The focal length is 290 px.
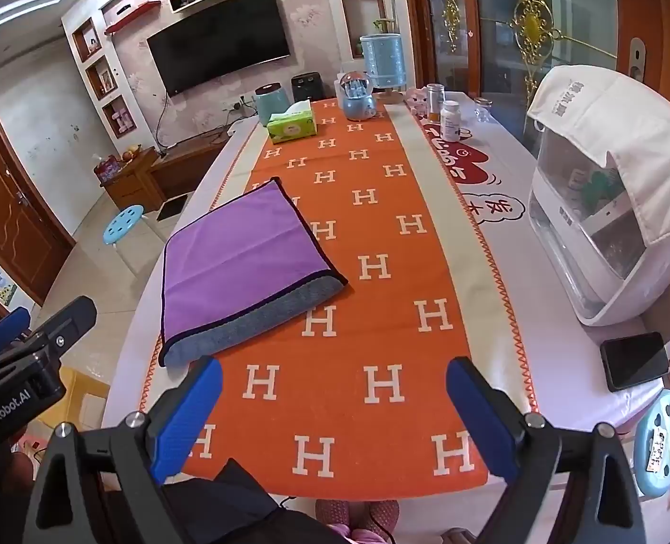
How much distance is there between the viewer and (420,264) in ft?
1.351

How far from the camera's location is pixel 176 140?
226.4cm

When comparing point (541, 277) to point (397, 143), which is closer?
point (541, 277)

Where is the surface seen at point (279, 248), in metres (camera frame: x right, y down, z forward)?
(-0.093, -0.039, 0.479)

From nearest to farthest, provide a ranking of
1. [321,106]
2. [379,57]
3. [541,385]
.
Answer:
1. [541,385]
2. [379,57]
3. [321,106]

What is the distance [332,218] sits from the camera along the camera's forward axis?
1.672ft

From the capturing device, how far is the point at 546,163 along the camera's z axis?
0.324 m

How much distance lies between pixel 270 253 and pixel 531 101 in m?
0.756

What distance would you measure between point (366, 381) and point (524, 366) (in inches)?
7.70

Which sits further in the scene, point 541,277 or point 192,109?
point 192,109

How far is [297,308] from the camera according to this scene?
15.14 inches

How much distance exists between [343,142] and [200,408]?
2.406ft

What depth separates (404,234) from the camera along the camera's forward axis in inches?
17.95

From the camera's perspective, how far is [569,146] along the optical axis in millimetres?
282

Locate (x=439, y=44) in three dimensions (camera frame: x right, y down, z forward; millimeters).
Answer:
(558, -1214, 1121)

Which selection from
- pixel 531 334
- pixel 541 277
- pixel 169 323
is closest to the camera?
pixel 531 334

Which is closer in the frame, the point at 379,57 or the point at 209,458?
the point at 209,458

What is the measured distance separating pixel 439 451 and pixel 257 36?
2.463 m

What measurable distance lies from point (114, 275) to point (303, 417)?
2.250m

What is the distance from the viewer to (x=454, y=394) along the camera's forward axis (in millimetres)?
101

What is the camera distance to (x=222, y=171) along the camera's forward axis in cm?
73.6

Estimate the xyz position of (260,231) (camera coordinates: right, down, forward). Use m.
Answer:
(-0.137, -0.075, 0.518)

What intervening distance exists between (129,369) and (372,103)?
35.09 inches
